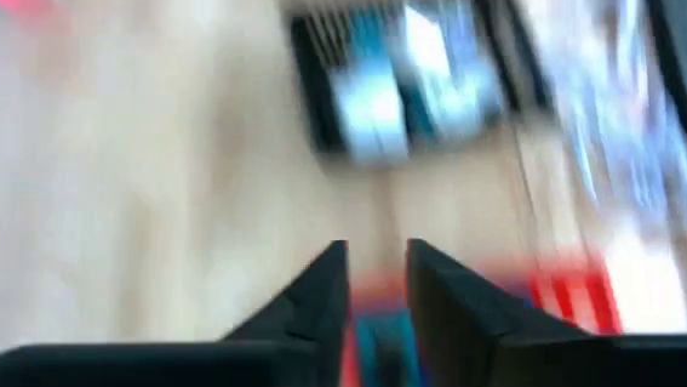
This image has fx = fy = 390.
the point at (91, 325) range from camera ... 23.3cm
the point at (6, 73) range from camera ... 25.8cm
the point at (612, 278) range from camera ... 27.1cm
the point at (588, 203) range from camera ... 28.1cm
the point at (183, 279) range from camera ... 24.3cm
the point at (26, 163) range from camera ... 24.7cm
